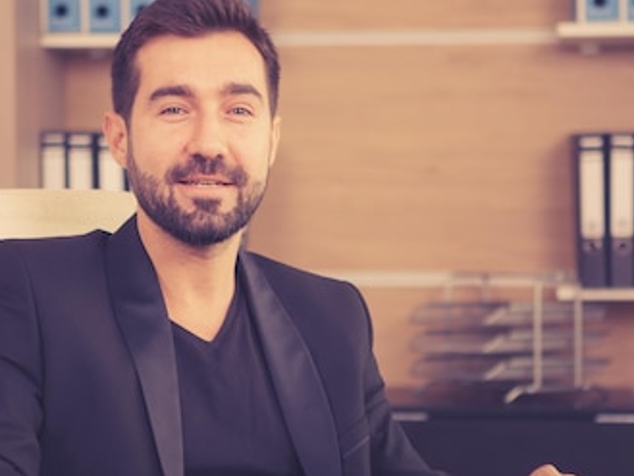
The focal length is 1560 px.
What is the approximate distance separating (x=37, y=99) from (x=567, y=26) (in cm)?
114

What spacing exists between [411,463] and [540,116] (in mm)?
1709

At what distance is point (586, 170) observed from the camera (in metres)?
3.21

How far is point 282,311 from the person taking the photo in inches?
75.0

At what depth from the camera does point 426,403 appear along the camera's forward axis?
3.11m

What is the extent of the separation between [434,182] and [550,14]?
0.45 metres

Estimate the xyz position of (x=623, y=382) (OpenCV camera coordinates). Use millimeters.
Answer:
(674, 318, 3423)

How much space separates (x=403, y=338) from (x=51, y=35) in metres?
1.02

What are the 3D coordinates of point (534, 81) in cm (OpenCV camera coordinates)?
(48, -35, 348)

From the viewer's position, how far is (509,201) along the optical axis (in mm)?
3483

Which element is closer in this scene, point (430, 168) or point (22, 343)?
point (22, 343)

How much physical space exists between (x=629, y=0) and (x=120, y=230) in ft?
5.60

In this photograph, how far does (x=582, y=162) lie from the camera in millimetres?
3209

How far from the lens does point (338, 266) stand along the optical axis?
3.50 metres

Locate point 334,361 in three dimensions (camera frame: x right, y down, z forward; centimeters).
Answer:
(2, 15, 189)

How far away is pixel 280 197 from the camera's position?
3503mm

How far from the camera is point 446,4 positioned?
3.51 m

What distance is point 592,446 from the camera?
2981 mm

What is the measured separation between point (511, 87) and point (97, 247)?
1806 millimetres

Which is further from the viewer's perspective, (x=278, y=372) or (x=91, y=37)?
(x=91, y=37)

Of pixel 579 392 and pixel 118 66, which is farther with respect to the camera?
pixel 579 392
